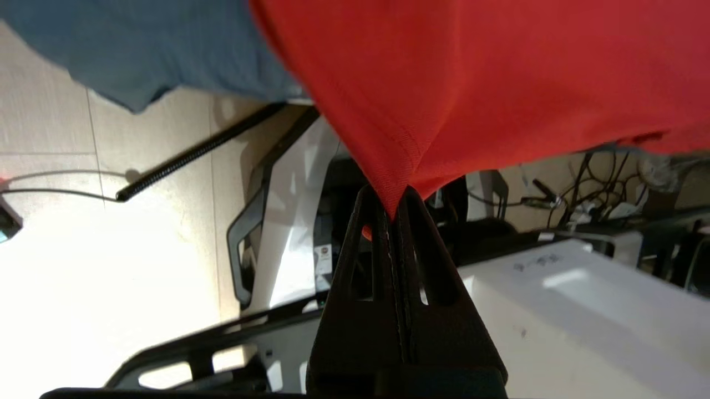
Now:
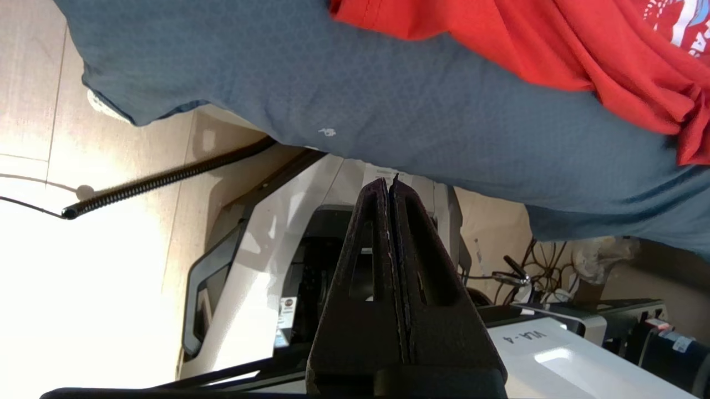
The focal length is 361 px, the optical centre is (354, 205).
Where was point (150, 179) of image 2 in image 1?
[184, 154]
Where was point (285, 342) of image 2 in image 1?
[327, 286]
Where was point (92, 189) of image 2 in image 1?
[138, 171]
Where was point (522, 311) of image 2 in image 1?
[540, 237]
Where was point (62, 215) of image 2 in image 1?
[116, 199]
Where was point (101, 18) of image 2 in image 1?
[39, 31]
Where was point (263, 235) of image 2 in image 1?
[285, 193]
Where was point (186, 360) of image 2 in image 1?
[242, 309]
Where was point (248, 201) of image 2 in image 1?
[267, 162]
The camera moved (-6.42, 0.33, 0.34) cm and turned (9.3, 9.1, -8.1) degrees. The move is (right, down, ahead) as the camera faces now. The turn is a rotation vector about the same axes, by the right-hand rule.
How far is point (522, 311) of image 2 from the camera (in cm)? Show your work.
Match in image 1: (540, 237)
Lens distortion: small
With the camera's turn undone = (540, 237) rotated by (-9.3, -9.1, 8.1) degrees = (467, 315)
Disparity in x = 467 - 522 = -55 px
Pixels from centre = 467 - 354 = 113 px
Depth = (focal length × move right - pixels from centre × move ahead) / disparity = (361 × (-6.42) - 113 × 0.34) / (-55) = (-2317.62 - 38.42) / (-55) = -2356.04 / (-55) = 42.8 cm
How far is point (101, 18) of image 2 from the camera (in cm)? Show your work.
Match in image 1: (39, 31)
Lens distortion: small
With the camera's turn undone = (39, 31) rotated by (-9.3, -9.1, 8.1) degrees = (-19, 28)
Disparity in x = -19 - 101 = -120 px
Pixels from centre = -19 - 354 = -373 px
Depth = (focal length × move right - pixels from centre × move ahead) / disparity = (361 × (-6.42) - (-373) × 0.34) / (-120) = (-2317.62 - (-126.82)) / (-120) = -2190.8 / (-120) = 18.3 cm
